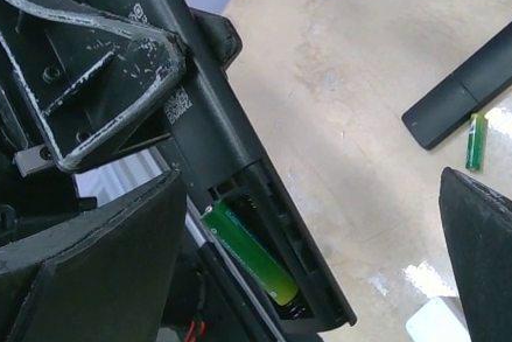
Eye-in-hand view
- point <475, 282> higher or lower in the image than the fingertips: lower
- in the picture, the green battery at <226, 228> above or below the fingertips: below
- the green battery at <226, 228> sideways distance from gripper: 2.9 cm left
